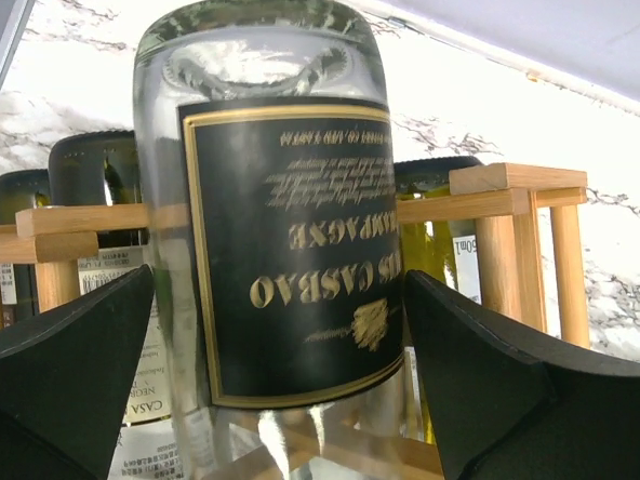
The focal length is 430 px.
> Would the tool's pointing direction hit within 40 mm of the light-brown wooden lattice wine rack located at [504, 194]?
no
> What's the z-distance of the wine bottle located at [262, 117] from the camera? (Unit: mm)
104 mm
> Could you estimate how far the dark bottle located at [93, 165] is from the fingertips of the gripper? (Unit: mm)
106 mm
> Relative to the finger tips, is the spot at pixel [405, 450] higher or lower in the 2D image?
lower
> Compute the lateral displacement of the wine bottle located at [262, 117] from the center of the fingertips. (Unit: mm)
2 mm left
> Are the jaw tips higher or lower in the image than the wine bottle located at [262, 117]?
lower
